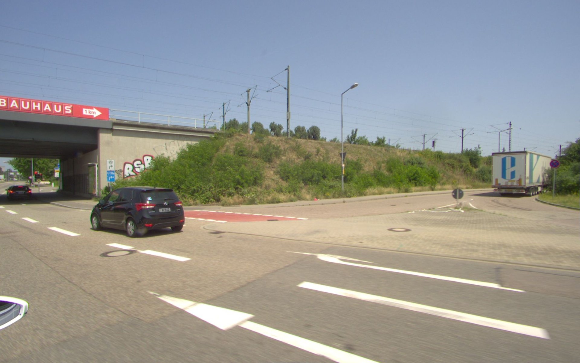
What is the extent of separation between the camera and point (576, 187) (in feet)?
81.5

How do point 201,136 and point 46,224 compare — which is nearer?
point 46,224

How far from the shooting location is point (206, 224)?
12.5 metres

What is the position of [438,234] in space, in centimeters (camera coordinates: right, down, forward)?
(476, 146, 952)

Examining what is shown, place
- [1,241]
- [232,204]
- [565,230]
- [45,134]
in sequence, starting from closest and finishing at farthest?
[1,241] → [565,230] → [232,204] → [45,134]

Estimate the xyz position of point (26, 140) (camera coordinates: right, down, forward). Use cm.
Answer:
(-2162, -369, 2429)

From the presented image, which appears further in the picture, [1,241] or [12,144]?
[12,144]

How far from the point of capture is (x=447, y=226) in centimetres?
1137

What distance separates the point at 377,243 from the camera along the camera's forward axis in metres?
8.22

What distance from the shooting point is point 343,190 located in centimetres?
2465

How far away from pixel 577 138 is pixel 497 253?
33360 mm

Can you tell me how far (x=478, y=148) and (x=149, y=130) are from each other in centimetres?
5487

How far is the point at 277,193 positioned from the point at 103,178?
15.8 m

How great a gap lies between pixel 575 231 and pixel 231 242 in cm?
1137

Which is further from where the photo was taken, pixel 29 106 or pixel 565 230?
pixel 29 106

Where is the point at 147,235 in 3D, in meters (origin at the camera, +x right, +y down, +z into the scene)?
(-4.74, 1.54, 9.83)

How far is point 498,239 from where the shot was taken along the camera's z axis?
8525 mm

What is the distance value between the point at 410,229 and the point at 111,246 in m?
9.37

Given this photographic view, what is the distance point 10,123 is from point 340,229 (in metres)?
28.4

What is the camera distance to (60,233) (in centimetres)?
1030

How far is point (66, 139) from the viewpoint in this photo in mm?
25958

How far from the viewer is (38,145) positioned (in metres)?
27.9

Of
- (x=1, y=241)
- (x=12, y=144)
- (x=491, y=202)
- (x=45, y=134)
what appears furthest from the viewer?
(x=12, y=144)
